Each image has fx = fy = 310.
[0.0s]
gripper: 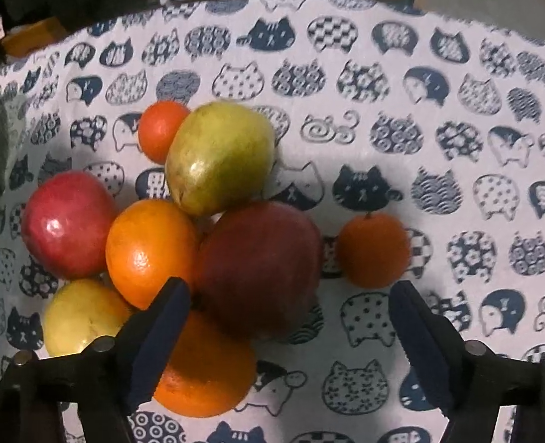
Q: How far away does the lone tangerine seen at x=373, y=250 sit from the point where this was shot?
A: Approximately 16.0 centimetres
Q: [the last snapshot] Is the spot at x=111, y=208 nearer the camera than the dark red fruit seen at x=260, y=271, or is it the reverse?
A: The dark red fruit seen at x=260, y=271
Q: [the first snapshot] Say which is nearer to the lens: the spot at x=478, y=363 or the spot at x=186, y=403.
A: The spot at x=478, y=363
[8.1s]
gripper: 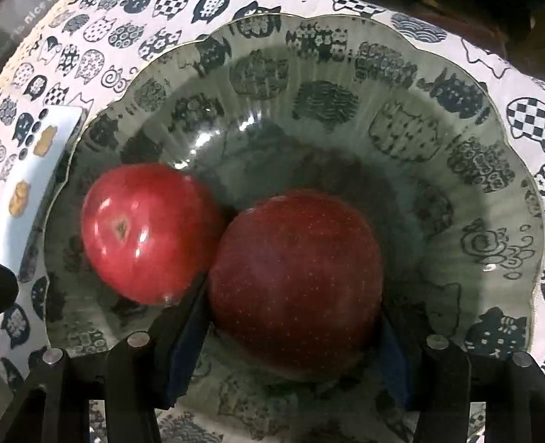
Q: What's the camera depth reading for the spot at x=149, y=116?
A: Approximately 20.2 centimetres
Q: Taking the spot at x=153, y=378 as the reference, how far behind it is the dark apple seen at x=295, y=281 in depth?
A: Approximately 2.1 centimetres
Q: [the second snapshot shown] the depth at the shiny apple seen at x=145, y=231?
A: Approximately 12.4 centimetres
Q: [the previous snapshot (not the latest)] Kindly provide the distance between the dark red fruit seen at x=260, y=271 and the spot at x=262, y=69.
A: Approximately 17.1 centimetres
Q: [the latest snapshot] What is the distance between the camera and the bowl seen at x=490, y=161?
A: Approximately 13.9 centimetres
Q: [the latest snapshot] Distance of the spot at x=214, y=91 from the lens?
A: Approximately 20.1 centimetres
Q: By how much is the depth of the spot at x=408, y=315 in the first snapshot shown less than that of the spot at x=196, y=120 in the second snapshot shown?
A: 10.7 centimetres
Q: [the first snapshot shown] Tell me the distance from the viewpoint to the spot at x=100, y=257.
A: Approximately 16.3 centimetres
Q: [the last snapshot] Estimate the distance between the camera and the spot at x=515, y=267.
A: Approximately 11.8 centimetres
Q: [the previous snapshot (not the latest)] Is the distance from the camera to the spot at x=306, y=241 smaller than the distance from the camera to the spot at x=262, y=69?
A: Yes
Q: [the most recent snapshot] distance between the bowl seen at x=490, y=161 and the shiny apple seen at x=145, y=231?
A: Approximately 18.0 centimetres
